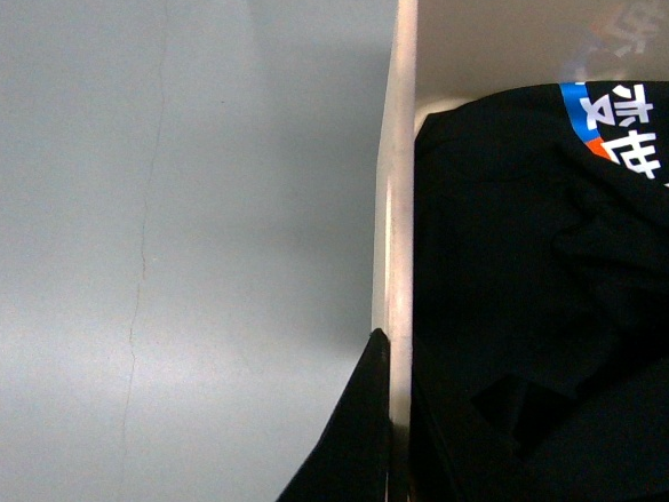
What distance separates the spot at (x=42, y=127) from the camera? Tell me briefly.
It's 45.0 cm away.
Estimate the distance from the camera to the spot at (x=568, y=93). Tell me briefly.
It's roughly 26.7 cm from the lens.
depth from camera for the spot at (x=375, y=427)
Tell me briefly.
Around 6.9 cm.
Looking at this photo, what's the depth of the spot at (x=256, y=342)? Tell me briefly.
Estimated at 41.7 cm.
